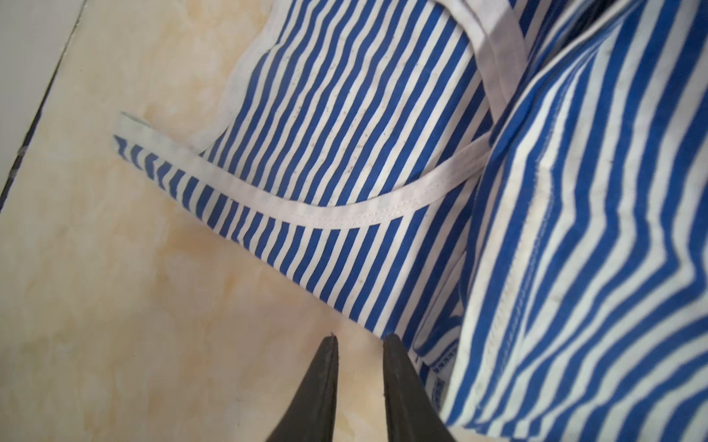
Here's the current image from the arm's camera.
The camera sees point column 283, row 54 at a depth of 15.5 centimetres.
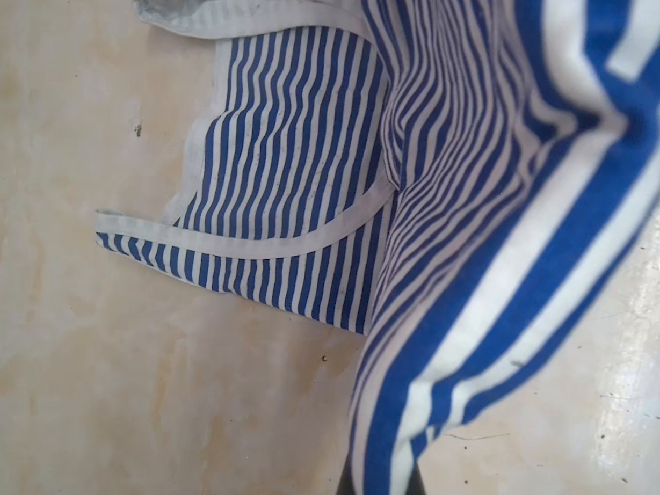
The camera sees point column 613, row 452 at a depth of 16.0 centimetres.
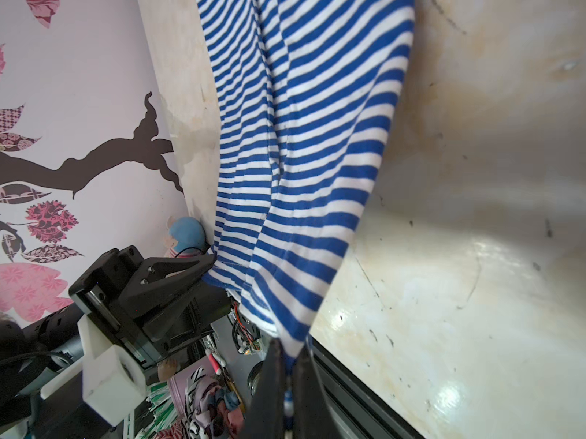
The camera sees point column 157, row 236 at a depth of 64.4 centimetres.
